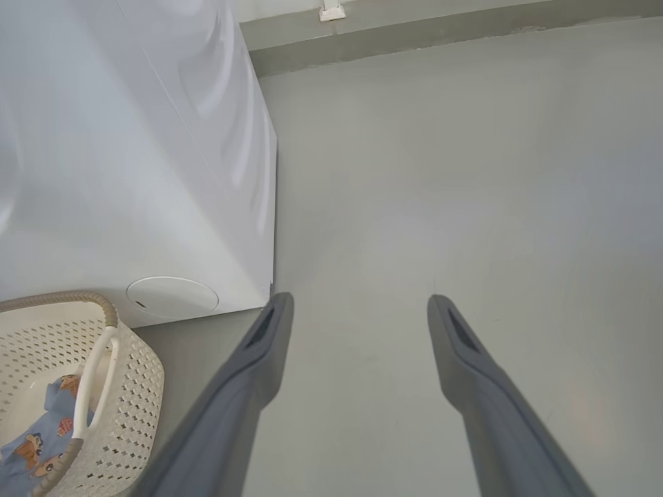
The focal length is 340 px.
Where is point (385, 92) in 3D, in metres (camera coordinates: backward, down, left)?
(-0.783, -0.359, -0.123)

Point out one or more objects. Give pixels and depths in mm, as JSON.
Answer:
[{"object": "low skirting", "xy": [460, 34], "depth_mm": 867}, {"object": "round cover", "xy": [172, 296], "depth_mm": 433}]

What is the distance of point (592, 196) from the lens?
508mm

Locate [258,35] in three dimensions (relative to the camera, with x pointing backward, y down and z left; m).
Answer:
(-0.901, -0.561, 0.192)

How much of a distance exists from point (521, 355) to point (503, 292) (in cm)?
8.4

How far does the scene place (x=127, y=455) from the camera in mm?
357

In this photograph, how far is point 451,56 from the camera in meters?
0.843

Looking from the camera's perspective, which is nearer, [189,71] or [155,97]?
[155,97]

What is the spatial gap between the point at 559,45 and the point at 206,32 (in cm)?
85.0

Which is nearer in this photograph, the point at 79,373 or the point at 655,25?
the point at 79,373

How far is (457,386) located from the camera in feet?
0.268

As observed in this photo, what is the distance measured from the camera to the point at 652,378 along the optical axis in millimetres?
353

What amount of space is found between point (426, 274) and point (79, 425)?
1.345ft

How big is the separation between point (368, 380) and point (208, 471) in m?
0.381

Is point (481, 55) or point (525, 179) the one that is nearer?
point (525, 179)

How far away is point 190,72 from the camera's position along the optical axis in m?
0.330

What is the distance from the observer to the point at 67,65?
206mm

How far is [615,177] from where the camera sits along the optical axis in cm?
52.3
